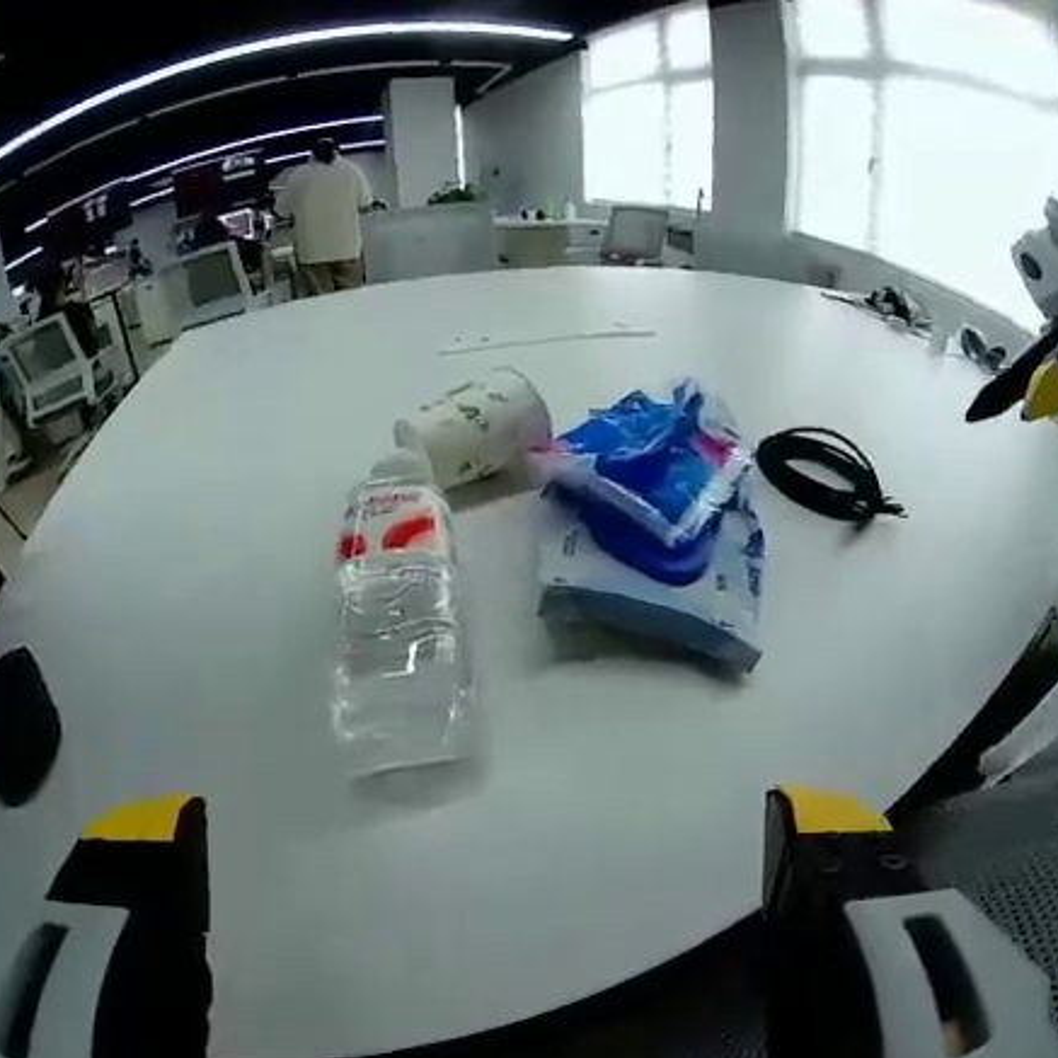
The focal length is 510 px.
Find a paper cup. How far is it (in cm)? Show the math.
Location: (487, 422)
Endpoints: (451, 389), (498, 469)
Size in pixels = √((498 - 451)² + (469 - 389)²) = 93 px
Actual size ≈ 5.8 cm
Depth = focal length × actual size / size in pixels = 510 × 5.8 / 93 = 31.8 cm
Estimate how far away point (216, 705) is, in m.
0.210
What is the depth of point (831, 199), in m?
1.663
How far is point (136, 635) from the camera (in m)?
0.243
